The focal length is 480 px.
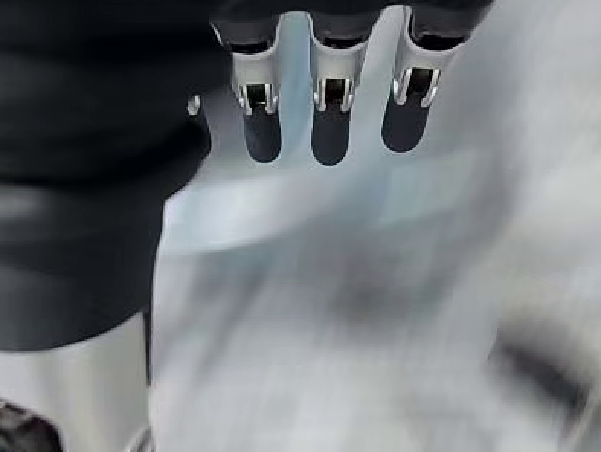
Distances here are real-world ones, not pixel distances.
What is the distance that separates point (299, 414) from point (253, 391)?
0.266ft

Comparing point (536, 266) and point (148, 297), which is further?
point (536, 266)

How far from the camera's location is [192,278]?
0.69 m

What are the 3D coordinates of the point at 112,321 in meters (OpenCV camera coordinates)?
(-0.025, 0.013, 0.063)

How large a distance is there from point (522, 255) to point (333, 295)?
0.808ft

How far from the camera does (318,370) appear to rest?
66.1 cm

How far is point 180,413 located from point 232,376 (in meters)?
0.11

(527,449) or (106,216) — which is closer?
(106,216)

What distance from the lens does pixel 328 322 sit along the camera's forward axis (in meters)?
0.67

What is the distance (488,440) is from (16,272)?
0.61m

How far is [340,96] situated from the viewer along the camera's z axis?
0.17m

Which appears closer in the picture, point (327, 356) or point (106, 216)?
point (106, 216)

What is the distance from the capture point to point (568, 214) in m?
0.58

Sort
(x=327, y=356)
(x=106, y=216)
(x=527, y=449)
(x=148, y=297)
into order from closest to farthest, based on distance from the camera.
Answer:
(x=106, y=216)
(x=148, y=297)
(x=527, y=449)
(x=327, y=356)

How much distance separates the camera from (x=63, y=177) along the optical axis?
0.05m

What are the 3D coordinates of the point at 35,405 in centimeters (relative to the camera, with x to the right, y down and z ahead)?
(-3.5, 2.4, 6.1)

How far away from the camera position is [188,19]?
63 mm

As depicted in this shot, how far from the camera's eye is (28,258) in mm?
49

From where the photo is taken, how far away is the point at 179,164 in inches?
2.77

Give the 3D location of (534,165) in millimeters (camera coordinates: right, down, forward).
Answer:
(286, -72, 611)

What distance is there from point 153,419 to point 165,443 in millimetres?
46

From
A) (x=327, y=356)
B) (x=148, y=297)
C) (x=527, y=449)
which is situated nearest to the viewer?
(x=148, y=297)

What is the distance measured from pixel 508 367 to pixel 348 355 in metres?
0.20
